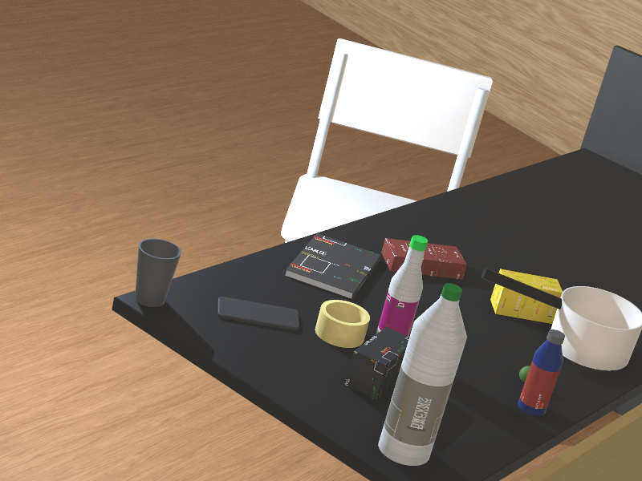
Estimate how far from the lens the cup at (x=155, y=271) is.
Roughly 263 cm.
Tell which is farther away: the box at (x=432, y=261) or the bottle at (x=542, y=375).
The box is the farther one.
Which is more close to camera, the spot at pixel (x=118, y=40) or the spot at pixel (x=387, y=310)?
It's the spot at pixel (x=387, y=310).
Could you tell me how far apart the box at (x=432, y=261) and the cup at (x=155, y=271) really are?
Roughly 68 cm.
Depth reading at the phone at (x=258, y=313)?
About 272 cm.
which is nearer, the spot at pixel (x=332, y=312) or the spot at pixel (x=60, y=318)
the spot at pixel (x=332, y=312)
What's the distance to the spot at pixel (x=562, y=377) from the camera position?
Estimated at 278 cm.
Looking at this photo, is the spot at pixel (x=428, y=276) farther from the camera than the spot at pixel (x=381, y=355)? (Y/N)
Y
